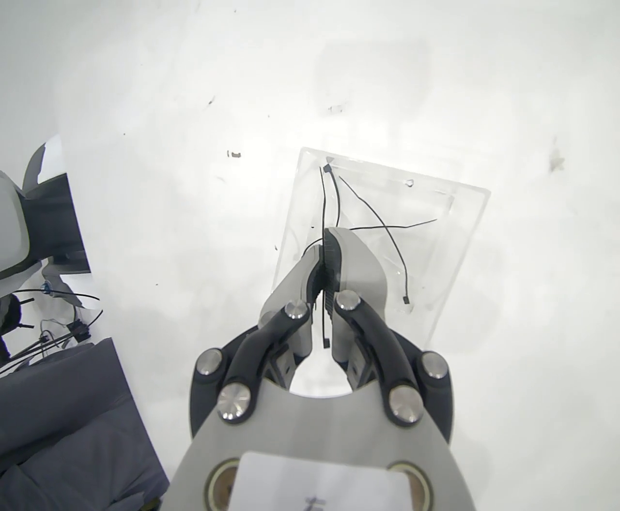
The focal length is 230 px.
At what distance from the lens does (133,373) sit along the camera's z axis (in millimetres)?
256

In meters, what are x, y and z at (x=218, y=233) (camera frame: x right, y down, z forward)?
(-0.084, -0.013, 0.189)

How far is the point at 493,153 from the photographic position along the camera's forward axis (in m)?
0.13

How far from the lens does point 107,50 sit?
0.18 meters

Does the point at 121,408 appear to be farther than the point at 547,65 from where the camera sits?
Yes

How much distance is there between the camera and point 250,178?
17.2cm

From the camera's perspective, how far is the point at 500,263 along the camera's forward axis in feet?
0.48

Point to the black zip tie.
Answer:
(324, 208)

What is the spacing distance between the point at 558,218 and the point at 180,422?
39.4 centimetres

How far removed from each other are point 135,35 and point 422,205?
0.880 ft

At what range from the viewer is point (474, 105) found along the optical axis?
13.1cm

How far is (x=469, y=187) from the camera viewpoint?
0.462 ft

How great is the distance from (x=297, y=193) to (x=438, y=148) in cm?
9.4

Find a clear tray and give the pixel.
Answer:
(455,242)

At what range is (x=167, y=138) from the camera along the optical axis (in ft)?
0.59

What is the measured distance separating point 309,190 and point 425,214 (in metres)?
0.08

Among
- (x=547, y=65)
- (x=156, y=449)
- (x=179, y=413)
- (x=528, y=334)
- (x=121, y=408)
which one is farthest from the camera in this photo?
(x=121, y=408)

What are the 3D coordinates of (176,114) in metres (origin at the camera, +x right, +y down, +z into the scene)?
(-0.116, -0.108, 0.175)
